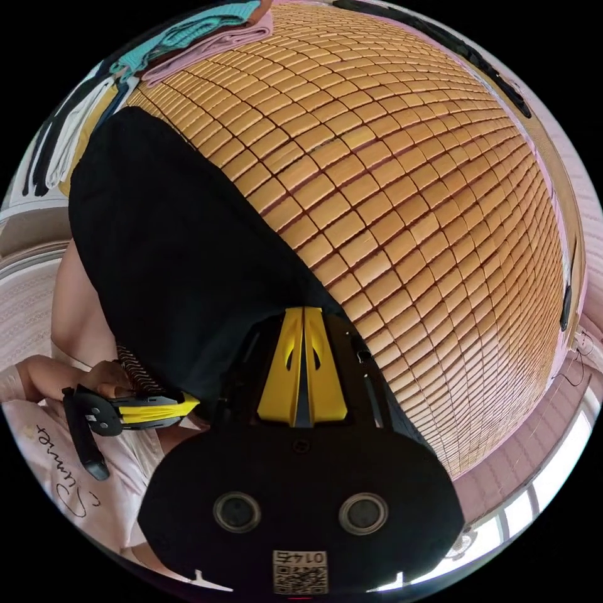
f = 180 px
what is distance of pixel <239, 206> to the camera
Answer in cm. Answer: about 16.0 centimeters
If you stretched a string from pixel <239, 206> straight to pixel <201, 166>, how long would it be (cm)? Answer: about 7.6 centimeters
What distance separates pixel <188, 177> from the camera (cm)? Answer: about 14.3 centimeters
Could you work out the distance between pixel <188, 177> and pixel <166, 179> (cm)? Answer: about 3.3 centimeters
what is distance of pixel <201, 166> to the camera
Answer in cm. Answer: about 14.4 centimeters
How far is pixel <166, 179> from where the picture was taken (cm)? Answer: about 13.8 centimeters
